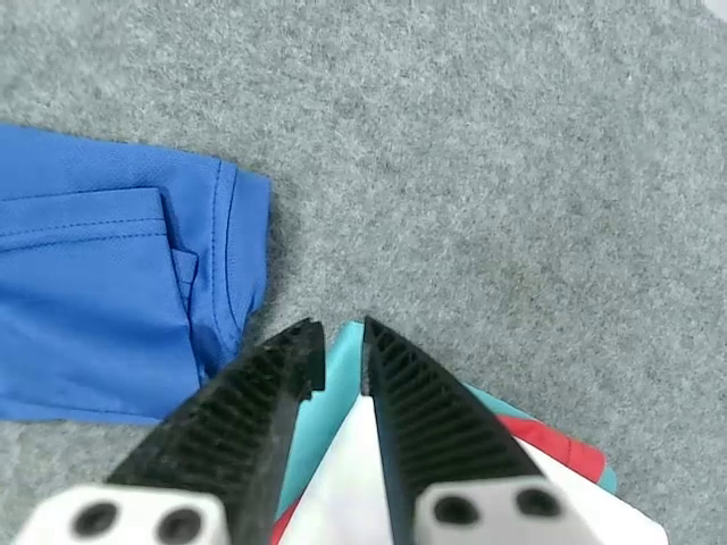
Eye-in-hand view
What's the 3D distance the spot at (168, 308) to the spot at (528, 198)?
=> about 0.183 metres
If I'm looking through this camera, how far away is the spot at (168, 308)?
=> about 0.213 metres
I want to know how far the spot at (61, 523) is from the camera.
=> about 0.070 metres
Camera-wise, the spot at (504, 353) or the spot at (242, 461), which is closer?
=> the spot at (242, 461)
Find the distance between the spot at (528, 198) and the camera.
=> about 0.267 metres
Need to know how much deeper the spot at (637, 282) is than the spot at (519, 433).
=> about 0.040 metres
